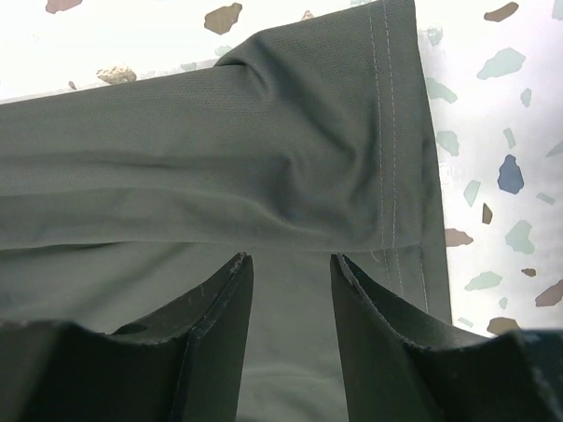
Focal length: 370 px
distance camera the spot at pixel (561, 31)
159 mm
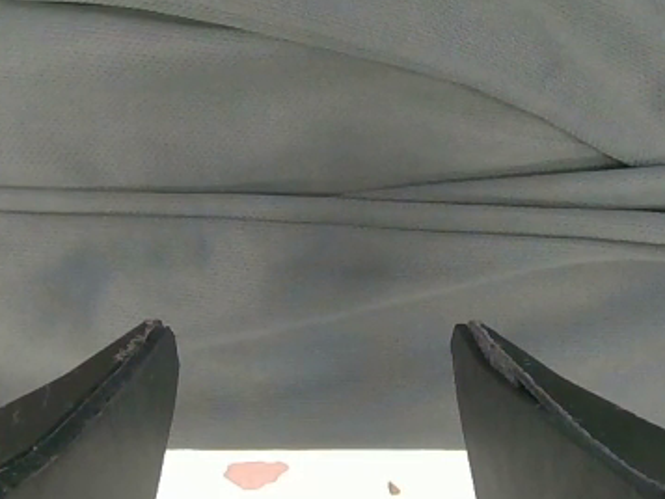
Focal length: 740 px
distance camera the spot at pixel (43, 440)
85 mm
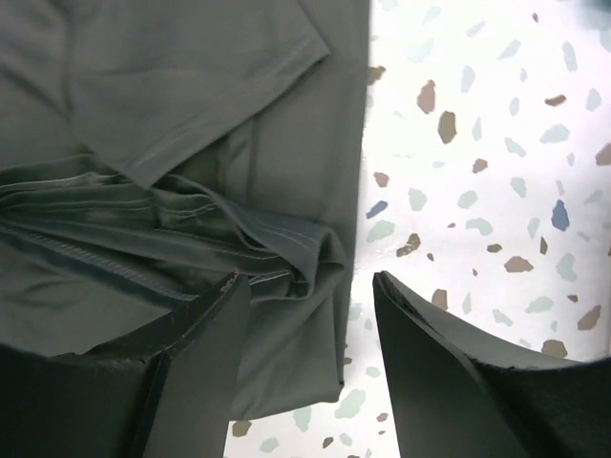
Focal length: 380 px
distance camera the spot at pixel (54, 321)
238 mm
